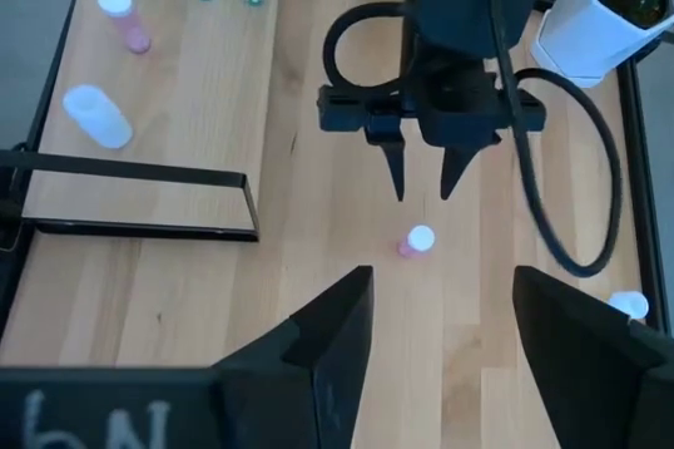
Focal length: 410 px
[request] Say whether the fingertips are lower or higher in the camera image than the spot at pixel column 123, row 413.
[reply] The fingertips are higher in the camera image.
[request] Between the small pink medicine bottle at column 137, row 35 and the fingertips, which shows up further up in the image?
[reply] In the image, the small pink medicine bottle at column 137, row 35 appears further up.
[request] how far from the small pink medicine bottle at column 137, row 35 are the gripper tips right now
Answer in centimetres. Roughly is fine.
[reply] approx 44 centimetres
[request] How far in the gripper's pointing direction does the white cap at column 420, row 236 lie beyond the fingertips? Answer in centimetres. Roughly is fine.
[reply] I'd say 30 centimetres.
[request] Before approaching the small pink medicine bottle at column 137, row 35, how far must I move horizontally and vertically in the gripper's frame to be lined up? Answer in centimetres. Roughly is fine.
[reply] Go 27 centimetres left and 9 centimetres up.
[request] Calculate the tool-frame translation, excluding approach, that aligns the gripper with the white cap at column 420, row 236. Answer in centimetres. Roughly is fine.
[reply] You'd move 1 centimetre right and 11 centimetres down.
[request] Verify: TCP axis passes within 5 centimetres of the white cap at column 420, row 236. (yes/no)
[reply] no
